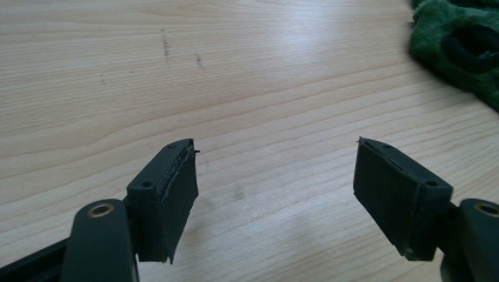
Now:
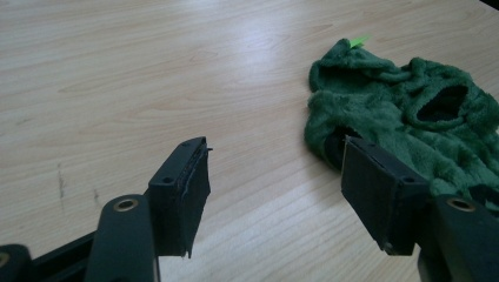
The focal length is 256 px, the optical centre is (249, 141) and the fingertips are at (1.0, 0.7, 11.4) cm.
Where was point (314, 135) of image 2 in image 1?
[424, 39]
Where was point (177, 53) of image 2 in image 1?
out of view
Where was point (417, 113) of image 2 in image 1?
out of view
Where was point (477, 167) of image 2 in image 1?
out of view
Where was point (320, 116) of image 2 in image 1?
[432, 23]
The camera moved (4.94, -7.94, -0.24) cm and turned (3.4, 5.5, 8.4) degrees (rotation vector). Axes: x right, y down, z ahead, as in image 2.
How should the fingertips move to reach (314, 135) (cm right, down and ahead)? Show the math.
Same point in image 1: (424, 39)
Lens distortion: small
With the camera's turn undone = (424, 39) rotated by (-3.4, -5.5, -8.4) degrees = (373, 40)
Disparity in y = 40 − 135 = -95 px
Pixels from centre = 40 − 141 = -101 px
Depth = (focal length × move down − pixels from centre × move ahead) ÷ disparity = (256 × (-7.94) − (-101) × (-0.24)) ÷ (-95) = (-2032.64 − 24.24) ÷ (-95) = -2056.88 ÷ (-95) = 21.7 cm
Right of the camera = (x − centre x) × depth ÷ focal length = (314 − 249) × 21.7 ÷ 256 = 5.5 cm
Down from the camera = (y − centre y) × depth ÷ focal length = (135 − 141) × 21.7 ÷ 256 = -0.5 cm
Offset = (right, down, depth) − fingertips = (5.5, -0.5, 21.7) − (1.0, 0.7, 11.4) = (4.5, -1.2, 10.3) cm
Between the fingers? no
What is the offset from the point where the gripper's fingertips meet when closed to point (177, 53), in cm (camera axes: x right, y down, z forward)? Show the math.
Same point in image 1: out of view, so can't triangulate
Depth ≈ 27.8 cm
Right of the camera = (x − centre x) × depth ÷ focal length = (177 − 249) × 27.8 ÷ 256 = -7.8 cm
Down from the camera = (y − centre y) × depth ÷ focal length = (53 − 141) × 27.8 ÷ 256 = -9.6 cm
Offset = (right, down, depth) − fingertips = (-7.8, -9.6, 27.8) − (1.0, 0.7, 11.4) = (-8.8, -10.3, 16.4) cm
Between the fingers? no
